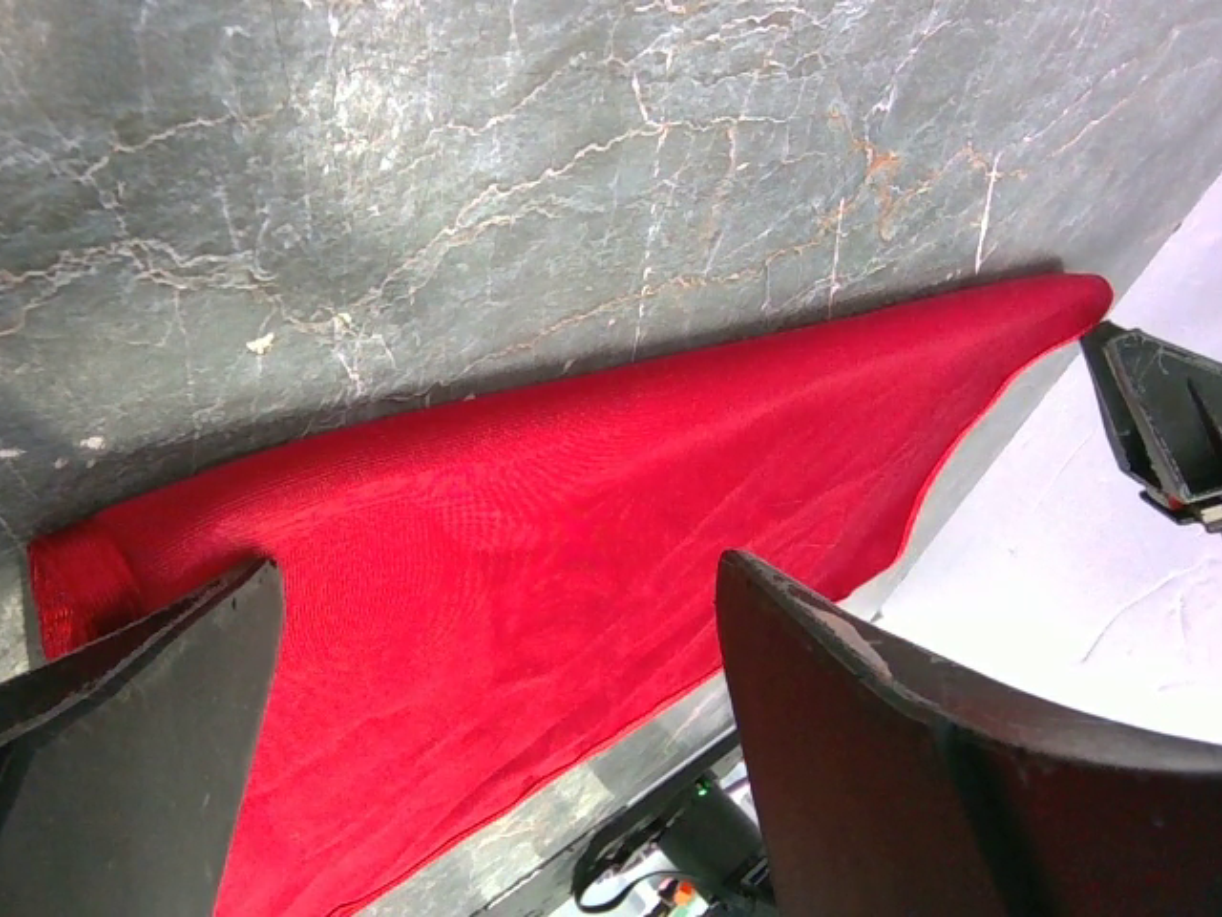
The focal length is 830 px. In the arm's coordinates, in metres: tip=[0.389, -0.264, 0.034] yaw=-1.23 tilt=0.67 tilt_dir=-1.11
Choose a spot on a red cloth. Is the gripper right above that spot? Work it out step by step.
Red cloth: at (497, 530)
Where the gripper would land: (425, 498)
Offset right in the image: about 0.020 m
Offset up in the image: about -0.027 m
Image right, in the arm's axes = (cos(yaw), sin(yaw)) = (cos(-1.23), sin(-1.23)) = (0.334, -0.942)
Image up, in the arm's axes = (-sin(yaw), cos(yaw)) = (0.942, 0.334)
Move = offset right * image right + offset up * image up = 0.020 * (0.334, -0.942) + (-0.027) * (0.942, 0.334) = (-0.019, -0.028) m
New position = tip + move = (0.389, -0.264) + (-0.019, -0.028) = (0.370, -0.292) m
Distance to move = sqrt((-0.019)^2 + (-0.028)^2) = 0.034 m
Lined up (within 0.02 m)? 0.034 >= 0.02, so no
